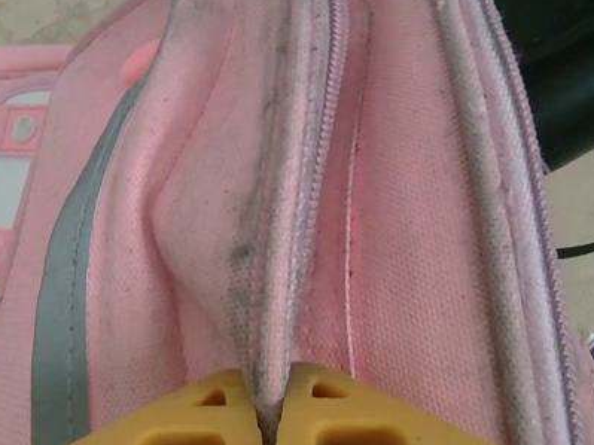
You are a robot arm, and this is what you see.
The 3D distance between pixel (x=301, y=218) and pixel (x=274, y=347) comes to 2 cm.
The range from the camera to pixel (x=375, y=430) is 7 cm.
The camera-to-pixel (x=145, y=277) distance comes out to 11 cm.
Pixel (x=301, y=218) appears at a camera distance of 9 cm.
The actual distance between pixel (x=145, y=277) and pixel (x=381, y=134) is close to 5 cm.
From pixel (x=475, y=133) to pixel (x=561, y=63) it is 12 cm.
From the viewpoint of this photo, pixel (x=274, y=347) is 8 cm away.
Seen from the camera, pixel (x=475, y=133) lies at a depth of 9 cm.
